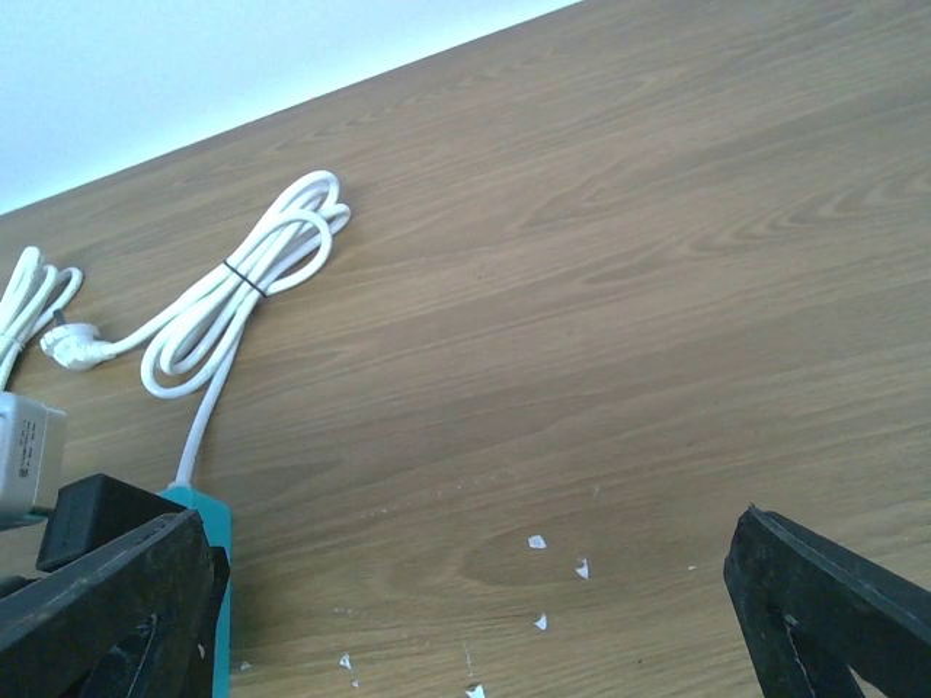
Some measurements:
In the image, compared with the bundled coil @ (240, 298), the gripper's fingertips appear lower.
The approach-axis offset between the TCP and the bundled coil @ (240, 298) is 10.4 inches.
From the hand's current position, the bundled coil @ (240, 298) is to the left.
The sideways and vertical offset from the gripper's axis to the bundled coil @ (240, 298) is 5.6 inches to the left and 2.2 inches down.
